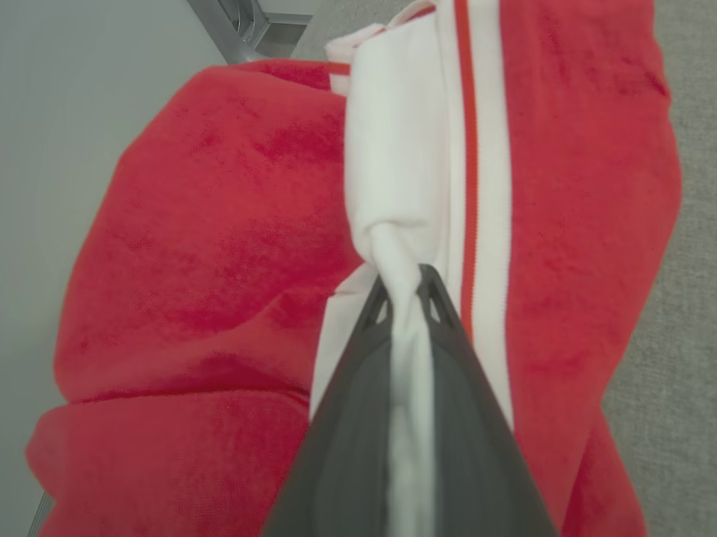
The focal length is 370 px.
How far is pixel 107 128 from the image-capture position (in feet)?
1.40

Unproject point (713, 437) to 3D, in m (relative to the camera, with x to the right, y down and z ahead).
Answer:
(0.107, 0.052, 0.099)

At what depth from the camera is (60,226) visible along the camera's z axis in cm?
40.5

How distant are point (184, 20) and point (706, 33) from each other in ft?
1.85

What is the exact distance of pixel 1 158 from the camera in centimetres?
33.9

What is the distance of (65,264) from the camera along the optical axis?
416 millimetres

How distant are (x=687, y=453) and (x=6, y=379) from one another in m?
0.54

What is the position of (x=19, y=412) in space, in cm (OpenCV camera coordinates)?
(-35.9, 15.2, 40.2)

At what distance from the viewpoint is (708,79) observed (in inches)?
5.42

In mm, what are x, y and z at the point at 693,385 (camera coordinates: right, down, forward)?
(106, 37, 104)

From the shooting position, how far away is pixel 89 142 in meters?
0.41

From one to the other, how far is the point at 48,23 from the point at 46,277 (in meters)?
0.25

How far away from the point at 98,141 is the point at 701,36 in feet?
1.74

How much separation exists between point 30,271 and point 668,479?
1.694 ft

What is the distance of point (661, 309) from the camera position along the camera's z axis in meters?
0.11

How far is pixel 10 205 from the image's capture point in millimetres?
355

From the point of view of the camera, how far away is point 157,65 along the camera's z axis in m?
0.47
